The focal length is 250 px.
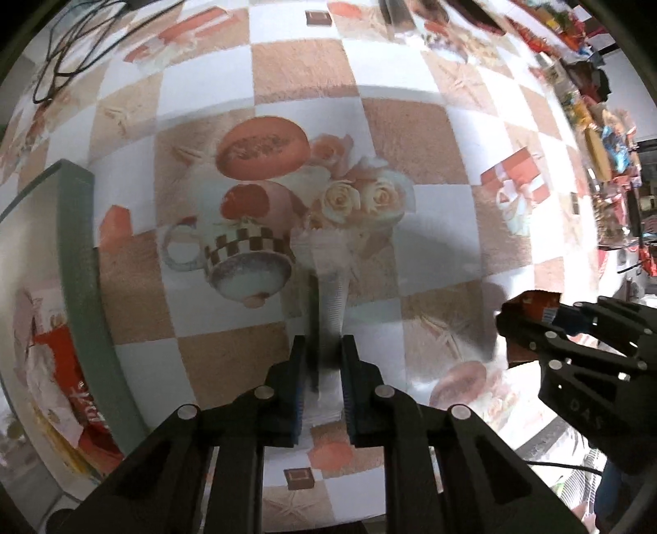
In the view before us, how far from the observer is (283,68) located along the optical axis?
0.12 metres

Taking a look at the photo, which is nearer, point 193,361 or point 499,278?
point 193,361

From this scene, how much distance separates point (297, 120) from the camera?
0.402ft

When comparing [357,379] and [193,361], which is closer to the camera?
[357,379]

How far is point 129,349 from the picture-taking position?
118 mm

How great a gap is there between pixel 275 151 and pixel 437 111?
11.5cm

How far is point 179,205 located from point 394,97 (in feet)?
0.48

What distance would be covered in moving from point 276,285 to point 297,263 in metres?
0.02

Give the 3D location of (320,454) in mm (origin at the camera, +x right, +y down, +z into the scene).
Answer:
(-2, 116, 139)

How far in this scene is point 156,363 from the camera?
12.2 centimetres

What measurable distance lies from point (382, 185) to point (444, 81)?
0.12m

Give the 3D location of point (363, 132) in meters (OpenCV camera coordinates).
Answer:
(0.024, -0.085, 0.128)

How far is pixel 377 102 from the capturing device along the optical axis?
0.13m

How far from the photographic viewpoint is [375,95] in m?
0.13

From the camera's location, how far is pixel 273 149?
0.12 metres

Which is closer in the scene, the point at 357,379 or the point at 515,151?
the point at 357,379

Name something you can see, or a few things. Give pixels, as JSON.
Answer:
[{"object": "clear packet", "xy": [329, 288]}]

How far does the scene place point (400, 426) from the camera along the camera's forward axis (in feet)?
0.20
